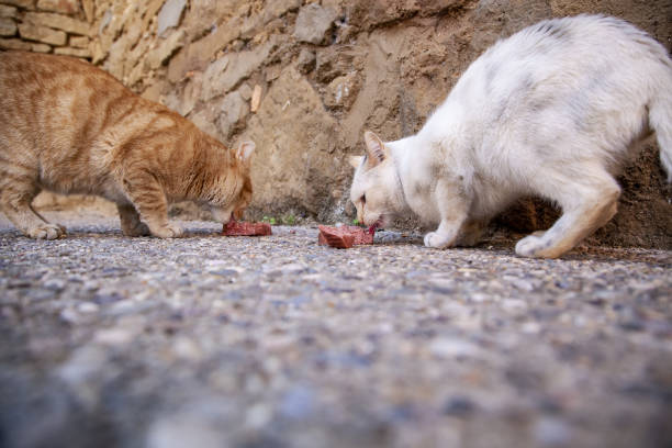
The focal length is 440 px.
Q1. Which has the larger distance to the camera, the white cat near 528,134 or the piece of red meat near 344,236?
Options: the piece of red meat | the white cat
A1. the piece of red meat

Q2. What's the camera depth reading for the point at 373,56?
Options: 155.1 inches | 90.7 inches | 31.0 inches | 53.0 inches
A2. 31.0 inches

Q3. Camera distance of the point at 378,121?
Options: 66.1 inches | 31.1 inches | 299.1 inches | 140.6 inches
A3. 31.1 inches

Q4. How far do you reckon the white cat near 528,134 is from the piece of red meat near 344,236?
Options: 18.5 inches | 13.2 inches | 25.9 inches | 9.4 inches
A4. 9.4 inches

